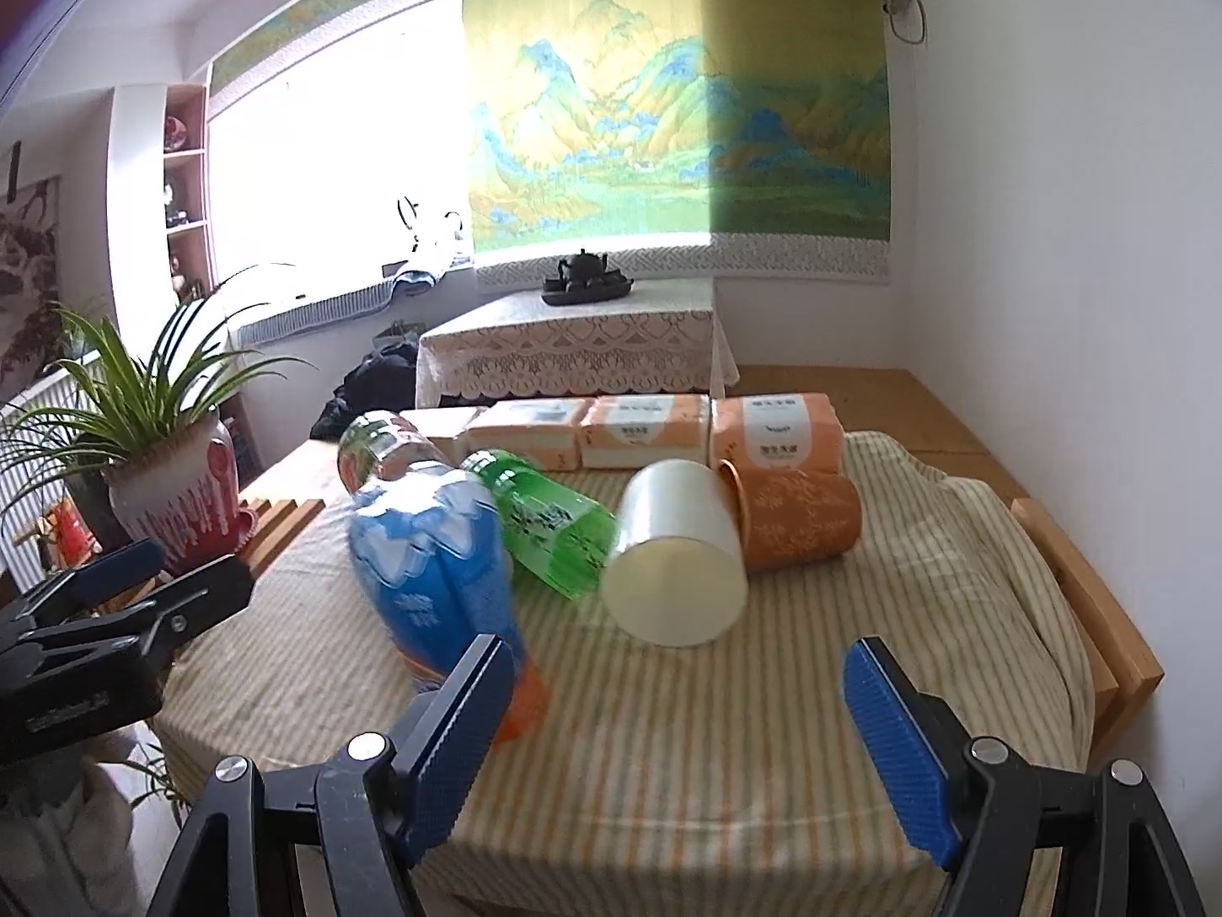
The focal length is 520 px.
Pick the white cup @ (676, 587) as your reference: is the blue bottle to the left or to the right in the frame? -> Left.
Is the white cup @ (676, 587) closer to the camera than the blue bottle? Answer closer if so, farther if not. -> Farther.
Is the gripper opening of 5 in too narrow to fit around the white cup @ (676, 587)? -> No.
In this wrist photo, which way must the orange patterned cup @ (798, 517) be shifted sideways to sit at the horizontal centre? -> Left.
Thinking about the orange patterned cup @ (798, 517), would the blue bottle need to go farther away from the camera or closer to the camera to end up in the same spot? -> Farther.
